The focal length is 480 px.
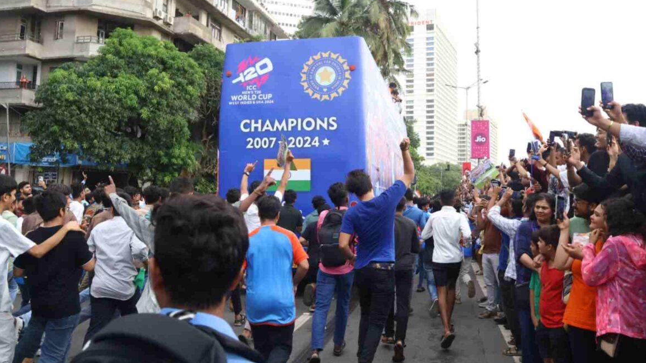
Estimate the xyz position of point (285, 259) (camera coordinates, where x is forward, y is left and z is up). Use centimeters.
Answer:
(366, 28, -59)

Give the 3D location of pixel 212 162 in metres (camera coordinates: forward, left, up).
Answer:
(25.91, 5.95, 1.04)

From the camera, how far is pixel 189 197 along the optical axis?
4.63ft

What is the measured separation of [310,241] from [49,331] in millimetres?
3637

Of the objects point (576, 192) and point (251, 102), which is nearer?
point (576, 192)

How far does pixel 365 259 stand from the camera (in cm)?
438

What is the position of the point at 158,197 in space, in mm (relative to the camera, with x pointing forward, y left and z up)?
(4537, 1542, -145)

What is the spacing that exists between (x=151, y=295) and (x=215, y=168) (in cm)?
2244

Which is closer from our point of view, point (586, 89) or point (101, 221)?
point (586, 89)

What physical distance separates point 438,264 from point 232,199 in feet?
9.72

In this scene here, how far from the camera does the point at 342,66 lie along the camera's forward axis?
7.85 meters

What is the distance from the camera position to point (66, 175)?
2432 centimetres

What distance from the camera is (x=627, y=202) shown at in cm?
306

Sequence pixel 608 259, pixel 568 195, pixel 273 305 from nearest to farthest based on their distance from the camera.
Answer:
pixel 608 259 → pixel 273 305 → pixel 568 195

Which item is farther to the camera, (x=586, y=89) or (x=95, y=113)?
(x=95, y=113)

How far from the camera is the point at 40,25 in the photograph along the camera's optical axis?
2560 cm

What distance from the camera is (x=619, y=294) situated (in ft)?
9.70

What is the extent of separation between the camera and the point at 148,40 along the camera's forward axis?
21642 mm

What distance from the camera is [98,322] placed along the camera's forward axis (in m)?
4.24

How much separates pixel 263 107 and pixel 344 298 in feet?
12.7

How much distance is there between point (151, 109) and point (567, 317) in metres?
19.5

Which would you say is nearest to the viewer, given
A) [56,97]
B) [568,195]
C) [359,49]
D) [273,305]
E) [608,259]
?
[608,259]

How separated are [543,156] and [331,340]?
3.16 m
